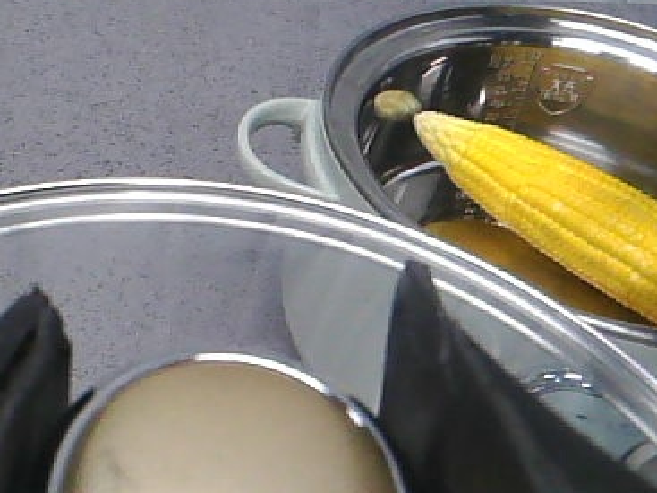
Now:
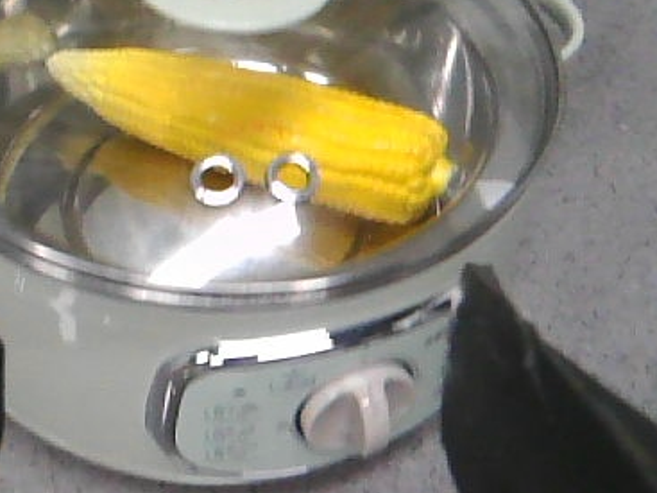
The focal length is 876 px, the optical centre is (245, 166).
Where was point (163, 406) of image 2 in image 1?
hidden
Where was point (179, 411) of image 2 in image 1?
hidden
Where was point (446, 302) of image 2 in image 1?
out of view
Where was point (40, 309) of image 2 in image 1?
hidden
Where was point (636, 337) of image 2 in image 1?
out of view
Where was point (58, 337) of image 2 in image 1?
hidden
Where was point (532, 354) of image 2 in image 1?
on the gripper
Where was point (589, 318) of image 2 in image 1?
out of view
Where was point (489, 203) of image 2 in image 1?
out of view
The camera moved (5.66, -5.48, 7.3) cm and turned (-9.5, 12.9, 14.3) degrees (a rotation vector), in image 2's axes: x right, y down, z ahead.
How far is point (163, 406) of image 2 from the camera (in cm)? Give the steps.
In image 1: hidden, so can't triangulate
Estimated depth ~ 26.6 cm
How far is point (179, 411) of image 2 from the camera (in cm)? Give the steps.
In image 1: hidden, so can't triangulate
Estimated depth ~ 26.6 cm
